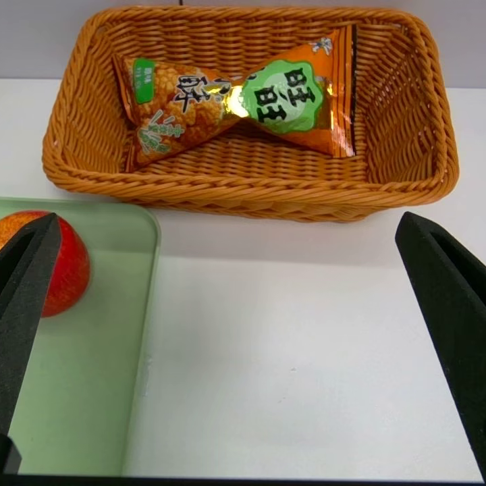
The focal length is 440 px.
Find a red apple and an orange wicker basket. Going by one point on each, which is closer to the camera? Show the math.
Red apple: at (69, 279), depth ~ 31.4 cm
Orange wicker basket: at (214, 41), depth ~ 39.7 cm
Compare the depths: 31.4 < 39.7
Answer: red apple
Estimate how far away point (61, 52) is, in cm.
44.8
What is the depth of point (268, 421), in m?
0.307
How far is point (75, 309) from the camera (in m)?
0.355
